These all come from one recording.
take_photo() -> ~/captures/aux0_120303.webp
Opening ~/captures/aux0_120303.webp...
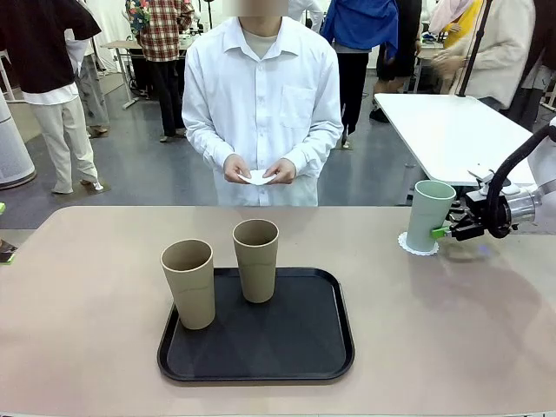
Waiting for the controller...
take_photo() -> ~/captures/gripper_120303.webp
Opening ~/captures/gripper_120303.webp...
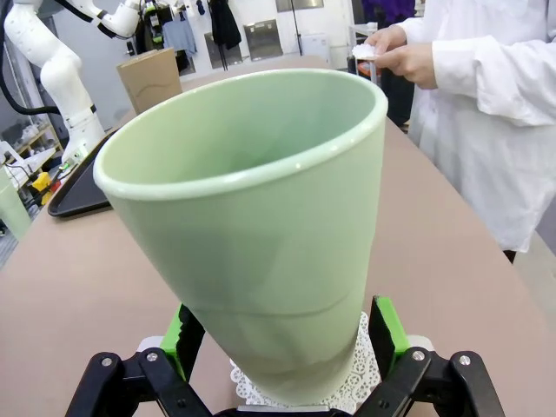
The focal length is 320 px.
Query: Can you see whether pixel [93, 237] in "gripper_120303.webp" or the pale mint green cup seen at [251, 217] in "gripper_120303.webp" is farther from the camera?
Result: pixel [93, 237] in "gripper_120303.webp"
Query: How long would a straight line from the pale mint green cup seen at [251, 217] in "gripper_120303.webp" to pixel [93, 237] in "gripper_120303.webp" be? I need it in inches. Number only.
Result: 14.0
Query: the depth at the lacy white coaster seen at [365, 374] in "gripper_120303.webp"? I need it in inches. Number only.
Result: 6.6
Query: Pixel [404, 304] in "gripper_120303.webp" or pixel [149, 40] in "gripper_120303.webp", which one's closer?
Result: pixel [404, 304] in "gripper_120303.webp"
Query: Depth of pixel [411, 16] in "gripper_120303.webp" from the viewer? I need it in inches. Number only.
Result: 65.5
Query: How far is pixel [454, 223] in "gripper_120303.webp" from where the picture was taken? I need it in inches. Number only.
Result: 9.9
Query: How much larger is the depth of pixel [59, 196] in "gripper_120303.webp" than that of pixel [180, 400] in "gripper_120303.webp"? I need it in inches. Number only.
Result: 14.0
